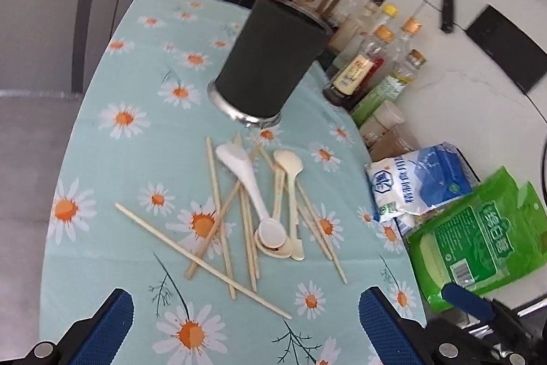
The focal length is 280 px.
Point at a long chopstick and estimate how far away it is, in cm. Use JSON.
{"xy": [142, 223], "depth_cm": 24.3}
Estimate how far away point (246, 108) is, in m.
0.365
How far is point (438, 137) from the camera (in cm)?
41.0
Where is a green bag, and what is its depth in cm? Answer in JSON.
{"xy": [449, 252], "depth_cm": 33.7}
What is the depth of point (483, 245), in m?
0.296
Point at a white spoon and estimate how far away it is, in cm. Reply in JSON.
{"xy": [271, 233], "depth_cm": 28.8}
